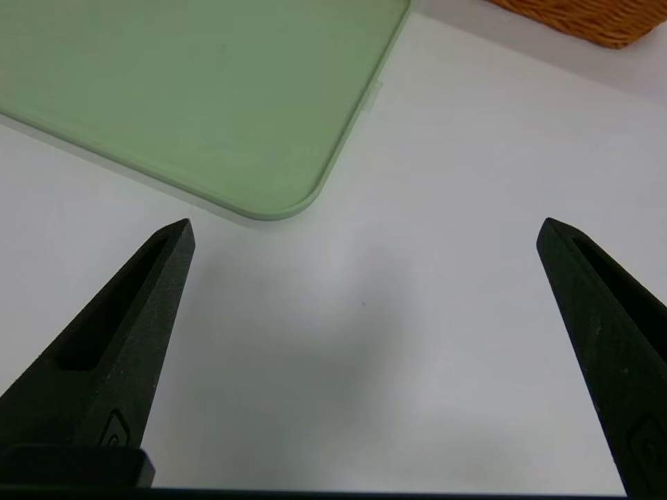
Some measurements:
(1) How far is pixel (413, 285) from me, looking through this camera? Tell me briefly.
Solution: From the viewpoint of this photo, pixel (413, 285) is 10.1 inches away.
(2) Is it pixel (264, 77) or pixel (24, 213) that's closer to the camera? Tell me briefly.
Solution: Comparing how far pixel (264, 77) and pixel (24, 213) are from the camera, the nearer is pixel (24, 213).
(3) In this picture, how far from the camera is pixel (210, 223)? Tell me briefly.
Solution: In this image, the depth of pixel (210, 223) is roughly 10.2 inches.
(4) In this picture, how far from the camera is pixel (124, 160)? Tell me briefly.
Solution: From the viewpoint of this photo, pixel (124, 160) is 10.5 inches away.
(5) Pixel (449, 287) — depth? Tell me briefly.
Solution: The distance from the camera to pixel (449, 287) is 10.2 inches.
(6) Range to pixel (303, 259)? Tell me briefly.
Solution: The depth of pixel (303, 259) is 10.1 inches.
